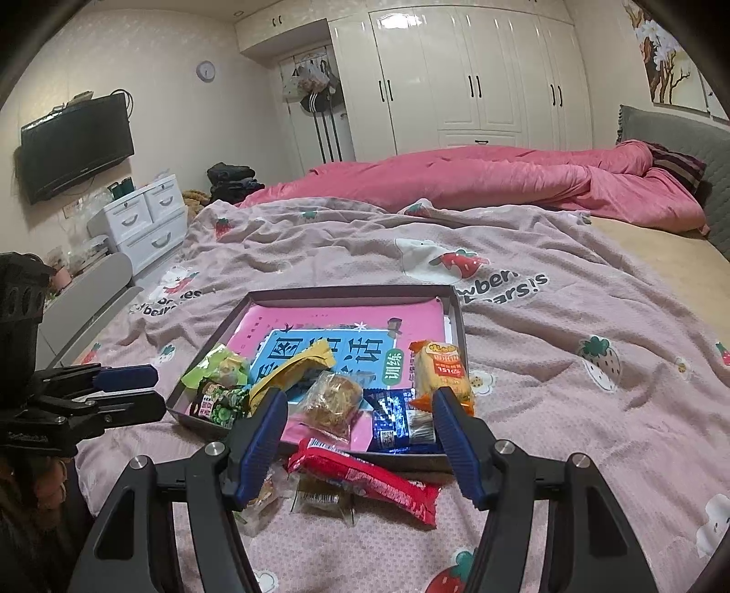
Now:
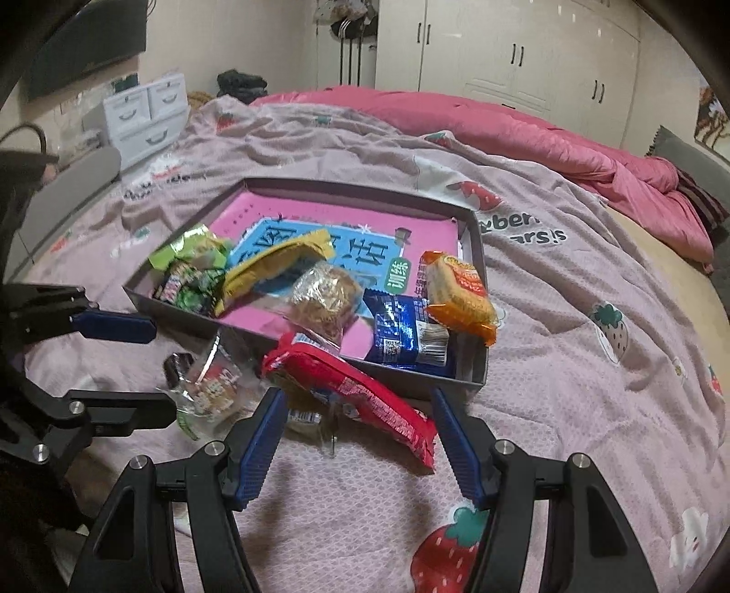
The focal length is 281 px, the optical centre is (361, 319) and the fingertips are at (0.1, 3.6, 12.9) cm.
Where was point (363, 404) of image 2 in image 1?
[367, 486]
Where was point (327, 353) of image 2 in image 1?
[334, 452]
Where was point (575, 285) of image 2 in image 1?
[558, 330]
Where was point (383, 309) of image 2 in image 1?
[378, 405]
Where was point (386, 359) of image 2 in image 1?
[384, 446]
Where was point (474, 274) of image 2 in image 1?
[454, 356]
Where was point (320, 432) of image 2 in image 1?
[340, 508]
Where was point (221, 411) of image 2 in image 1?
[263, 501]
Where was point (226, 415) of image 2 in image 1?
[266, 504]
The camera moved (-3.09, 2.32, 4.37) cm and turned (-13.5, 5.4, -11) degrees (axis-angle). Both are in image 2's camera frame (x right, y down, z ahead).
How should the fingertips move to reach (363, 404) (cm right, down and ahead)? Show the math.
In image 1: (367, 486)
Lens distortion: too large to triangulate
Estimated depth ≈ 13.8 cm
Right of the camera = (x - centre x) × depth / focal length = (363 - 361) × 13.8 / 281 = 0.1 cm
Down from the camera = (y - centre y) × depth / focal length = (404 - 319) × 13.8 / 281 = 4.2 cm
Offset = (right, down, depth) - fingertips = (0.1, 4.2, 13.8) - (0.1, 3.6, 12.9) = (0.0, 0.6, 0.9) cm
Would the fingertips close on that exact spot? maybe
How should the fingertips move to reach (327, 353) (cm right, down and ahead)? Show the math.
In image 1: (334, 452)
Lens distortion: too large to triangulate
Estimated depth ≈ 14.3 cm
Right of the camera = (x - centre x) × depth / focal length = (327 - 361) × 14.3 / 281 = -1.7 cm
Down from the camera = (y - centre y) × depth / focal length = (353 - 319) × 14.3 / 281 = 1.7 cm
Offset = (right, down, depth) - fingertips = (-1.7, 1.7, 14.3) - (0.1, 3.6, 12.9) = (-1.8, -1.9, 1.4) cm
Would the fingertips close on that exact spot? no
